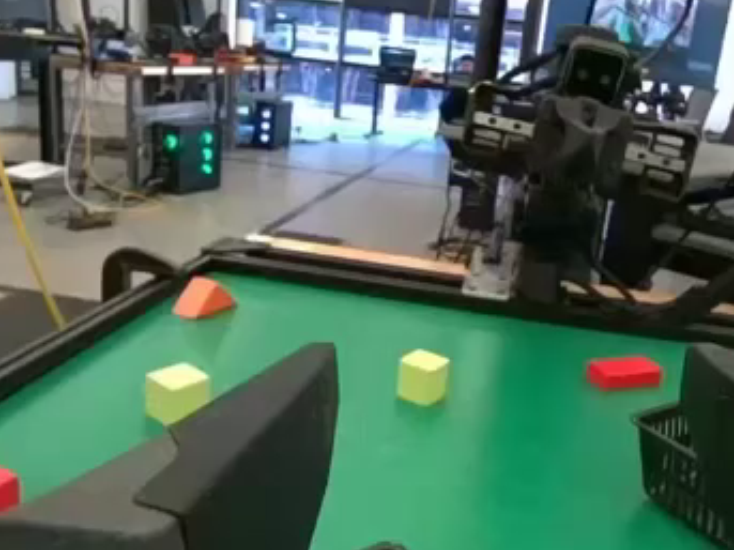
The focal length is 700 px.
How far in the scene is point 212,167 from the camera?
4978 mm

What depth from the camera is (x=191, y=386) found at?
0.481 m

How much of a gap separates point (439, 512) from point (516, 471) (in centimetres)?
7.1

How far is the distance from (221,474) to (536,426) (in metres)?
0.468

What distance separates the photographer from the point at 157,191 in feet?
15.694

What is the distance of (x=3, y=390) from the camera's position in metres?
0.499

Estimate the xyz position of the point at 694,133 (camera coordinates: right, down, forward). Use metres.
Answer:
(0.264, -0.114, 0.531)

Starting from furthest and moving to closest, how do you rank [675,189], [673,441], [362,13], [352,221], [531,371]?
[362,13], [352,221], [531,371], [675,189], [673,441]

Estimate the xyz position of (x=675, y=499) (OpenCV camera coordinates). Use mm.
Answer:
(186, 136, 401)

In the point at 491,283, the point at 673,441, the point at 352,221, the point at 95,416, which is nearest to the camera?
the point at 673,441

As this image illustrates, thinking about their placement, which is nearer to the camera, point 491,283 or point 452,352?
point 452,352

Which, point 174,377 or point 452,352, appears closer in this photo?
point 174,377

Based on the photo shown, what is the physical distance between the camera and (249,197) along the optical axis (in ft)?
15.235

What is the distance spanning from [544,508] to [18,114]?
18.320ft

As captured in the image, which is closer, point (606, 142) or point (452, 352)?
point (606, 142)

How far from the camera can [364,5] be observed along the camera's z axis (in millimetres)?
5164

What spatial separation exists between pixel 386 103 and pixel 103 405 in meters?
5.113

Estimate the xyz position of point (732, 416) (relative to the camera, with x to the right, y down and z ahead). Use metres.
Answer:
(0.047, 0.018, 0.084)

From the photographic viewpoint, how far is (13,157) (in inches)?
183.85

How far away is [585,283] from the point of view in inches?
29.58

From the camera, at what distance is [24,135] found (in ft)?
16.594

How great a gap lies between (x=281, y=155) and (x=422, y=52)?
1.374 m
